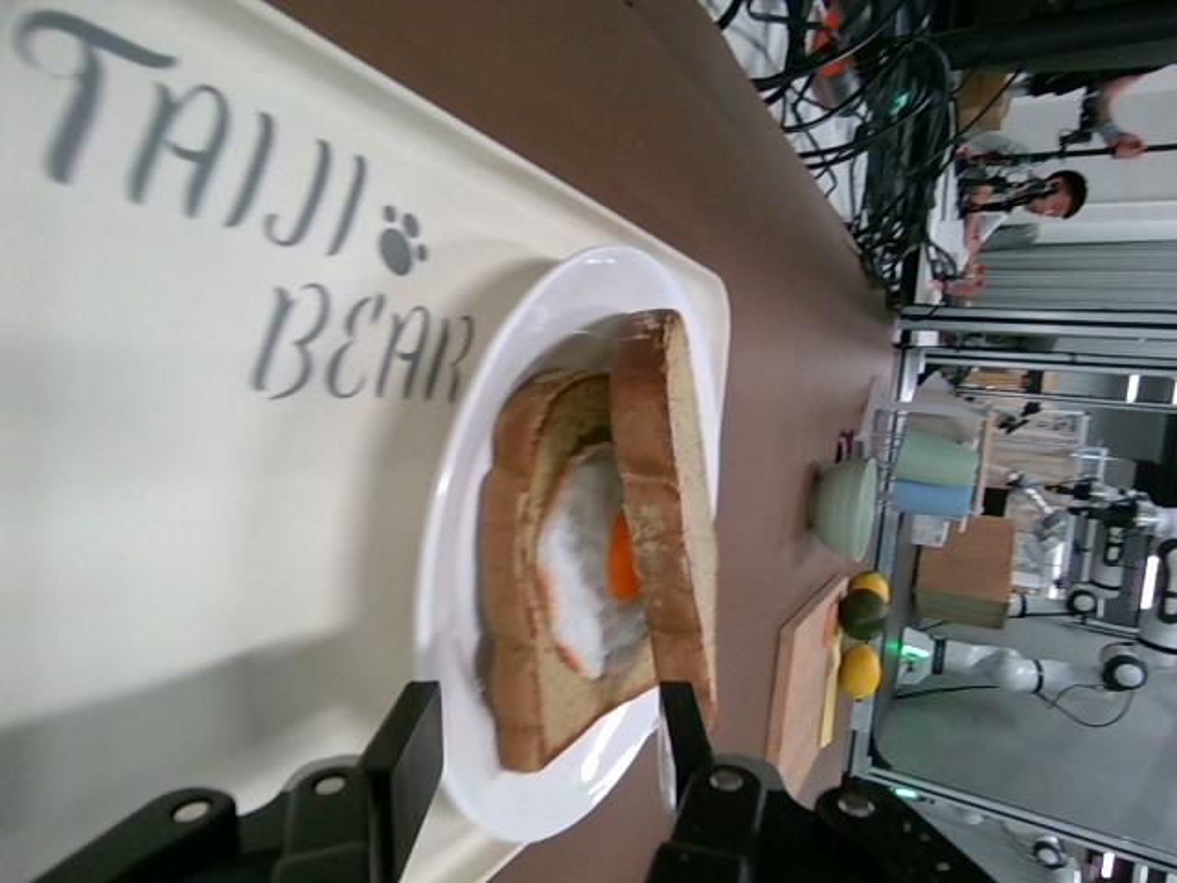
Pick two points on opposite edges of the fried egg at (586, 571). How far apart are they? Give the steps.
Physical size ≈ 7.5 cm
Edge pixels: (568, 465), (605, 673)
Apparent size = √((605 − 568)² + (673 − 465)²) = 211 px
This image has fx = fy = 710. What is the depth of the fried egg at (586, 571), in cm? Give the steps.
Depth = focal length × physical size / apparent size = 710 × 7.5 / 211 = 25.2 cm
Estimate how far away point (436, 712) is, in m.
0.155
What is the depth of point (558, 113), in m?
0.273
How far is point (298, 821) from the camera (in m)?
0.104
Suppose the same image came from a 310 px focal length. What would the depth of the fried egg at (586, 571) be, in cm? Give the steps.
Depth = focal length × physical size / apparent size = 310 × 7.5 / 211 = 11.0 cm
